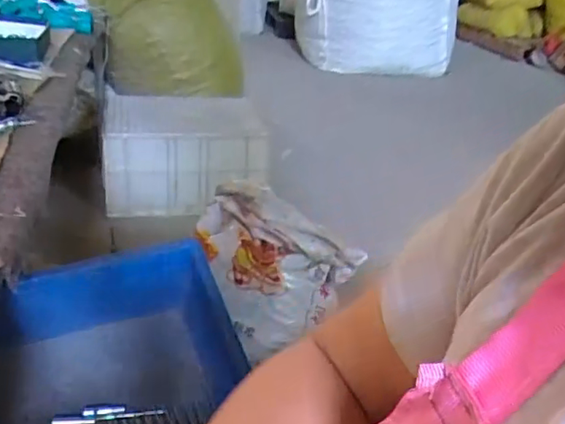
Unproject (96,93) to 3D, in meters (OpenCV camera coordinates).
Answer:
(-0.693, -0.440, 2.123)

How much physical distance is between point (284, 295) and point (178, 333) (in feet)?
0.96

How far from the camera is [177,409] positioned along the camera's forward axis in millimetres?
773

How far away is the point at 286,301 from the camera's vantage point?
1.04 m

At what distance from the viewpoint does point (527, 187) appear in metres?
0.25

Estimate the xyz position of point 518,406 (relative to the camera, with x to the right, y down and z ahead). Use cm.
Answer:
(9.0, 7.4, 21.6)

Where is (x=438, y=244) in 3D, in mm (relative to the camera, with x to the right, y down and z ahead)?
(86, 18, 311)

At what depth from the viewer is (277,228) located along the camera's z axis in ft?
3.69

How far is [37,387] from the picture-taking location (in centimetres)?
72.5

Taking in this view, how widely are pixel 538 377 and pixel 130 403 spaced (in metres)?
0.65

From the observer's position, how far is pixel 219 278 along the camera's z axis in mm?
1037

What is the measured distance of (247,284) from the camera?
1.03 m

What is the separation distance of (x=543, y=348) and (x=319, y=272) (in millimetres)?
944

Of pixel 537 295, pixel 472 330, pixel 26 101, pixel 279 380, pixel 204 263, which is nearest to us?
pixel 537 295

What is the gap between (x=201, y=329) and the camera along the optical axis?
790 mm

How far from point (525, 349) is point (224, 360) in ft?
2.04

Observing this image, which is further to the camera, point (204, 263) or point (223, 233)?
point (223, 233)

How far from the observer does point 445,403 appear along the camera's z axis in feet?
0.79

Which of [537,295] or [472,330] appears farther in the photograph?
[472,330]

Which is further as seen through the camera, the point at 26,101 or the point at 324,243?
the point at 324,243

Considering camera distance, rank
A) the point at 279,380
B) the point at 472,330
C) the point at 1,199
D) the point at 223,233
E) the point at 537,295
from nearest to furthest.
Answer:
1. the point at 537,295
2. the point at 472,330
3. the point at 279,380
4. the point at 1,199
5. the point at 223,233

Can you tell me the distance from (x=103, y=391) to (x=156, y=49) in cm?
158.1
